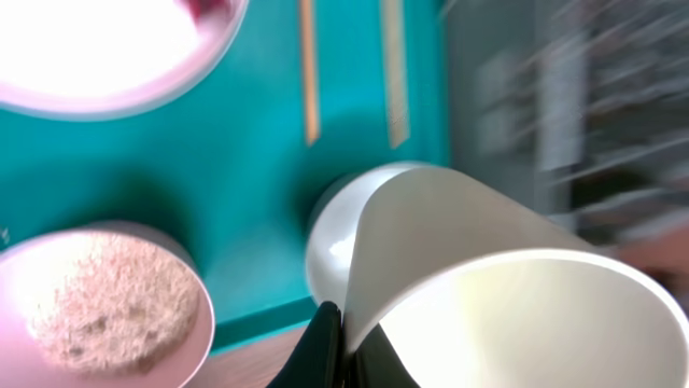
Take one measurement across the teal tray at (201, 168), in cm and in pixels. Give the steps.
True size: about 18.3 cm
Edge pixels: (200, 84), (303, 321)
Apparent size = sqrt((303 - 200)^2 + (321 - 84)^2) = 258 px
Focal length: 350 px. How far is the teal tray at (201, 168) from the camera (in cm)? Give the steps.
Distance = focal length * true size / apparent size = 350 * 18.3 / 258 = 24.8 cm
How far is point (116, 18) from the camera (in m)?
0.188
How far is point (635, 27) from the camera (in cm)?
29.0
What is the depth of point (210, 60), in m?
0.203
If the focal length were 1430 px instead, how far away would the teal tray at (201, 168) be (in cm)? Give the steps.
Distance = focal length * true size / apparent size = 1430 * 18.3 / 258 = 101.4 cm
